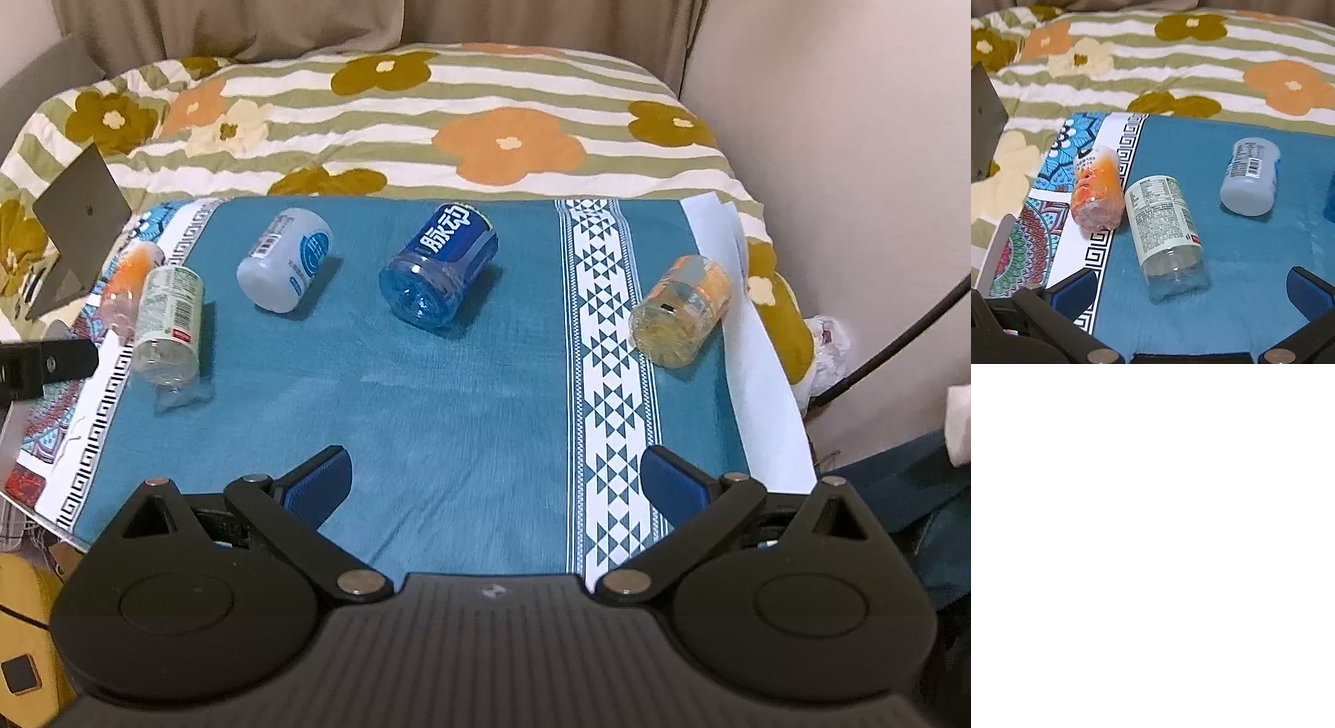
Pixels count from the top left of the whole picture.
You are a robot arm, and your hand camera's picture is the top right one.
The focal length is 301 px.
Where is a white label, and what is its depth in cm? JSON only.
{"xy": [1166, 233], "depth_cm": 26.1}
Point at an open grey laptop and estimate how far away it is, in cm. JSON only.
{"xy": [971, 130], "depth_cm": 53.7}
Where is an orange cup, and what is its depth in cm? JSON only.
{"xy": [1097, 191], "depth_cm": 28.9}
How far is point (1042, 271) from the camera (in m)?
0.298
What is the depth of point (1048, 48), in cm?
92.7
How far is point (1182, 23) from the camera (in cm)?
96.1
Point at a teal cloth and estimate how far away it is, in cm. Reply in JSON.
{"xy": [1238, 285], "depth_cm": 29.7}
